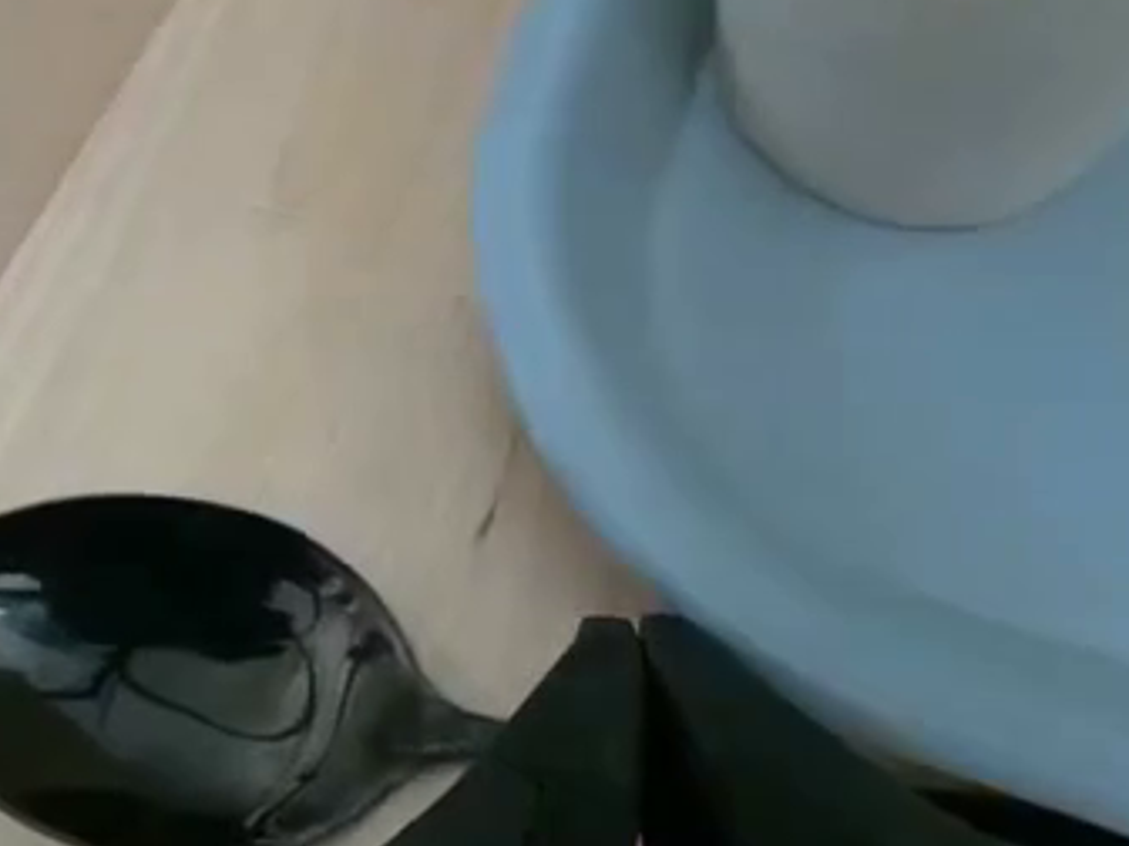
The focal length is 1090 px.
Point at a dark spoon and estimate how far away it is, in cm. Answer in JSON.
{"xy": [136, 683], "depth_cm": 11.2}
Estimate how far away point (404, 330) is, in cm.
14.7
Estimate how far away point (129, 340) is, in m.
0.15
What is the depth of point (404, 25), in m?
0.17
